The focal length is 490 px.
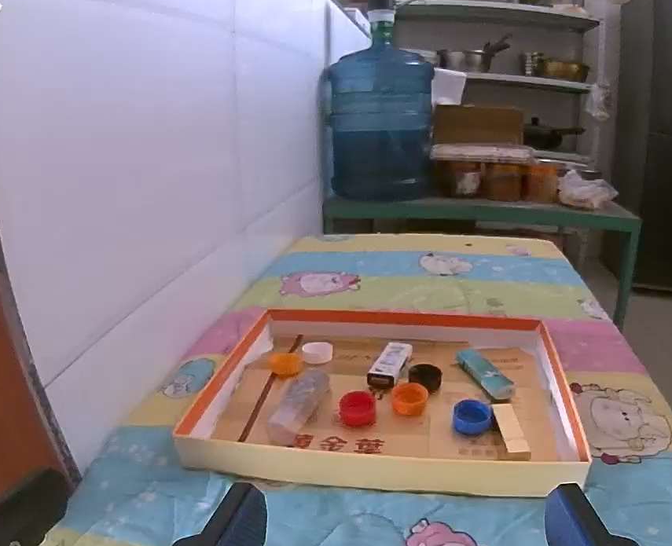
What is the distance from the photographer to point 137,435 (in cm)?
38.3

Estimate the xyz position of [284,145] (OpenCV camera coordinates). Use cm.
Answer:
(-10.2, -24.6, 91.0)

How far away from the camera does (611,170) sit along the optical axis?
2.057 metres

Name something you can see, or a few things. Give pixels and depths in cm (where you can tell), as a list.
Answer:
- shallow cardboard box lid [372, 463]: 29.9 cm
- clear packet [299, 408]

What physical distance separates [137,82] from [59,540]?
408mm

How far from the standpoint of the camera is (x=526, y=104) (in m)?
2.209

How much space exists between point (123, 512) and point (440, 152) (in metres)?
1.120

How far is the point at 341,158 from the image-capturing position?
1.245 metres

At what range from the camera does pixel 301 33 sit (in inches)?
37.64

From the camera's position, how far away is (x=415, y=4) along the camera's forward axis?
6.561 feet

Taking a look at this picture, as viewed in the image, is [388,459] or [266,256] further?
[266,256]

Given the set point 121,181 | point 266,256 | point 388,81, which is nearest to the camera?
point 121,181

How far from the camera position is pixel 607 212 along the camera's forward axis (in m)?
1.108

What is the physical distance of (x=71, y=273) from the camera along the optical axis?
361mm

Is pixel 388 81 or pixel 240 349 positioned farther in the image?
pixel 388 81

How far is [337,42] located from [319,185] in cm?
47.0

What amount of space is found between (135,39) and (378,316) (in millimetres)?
392

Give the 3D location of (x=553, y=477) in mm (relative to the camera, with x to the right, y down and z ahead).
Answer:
(142, 132, 274)
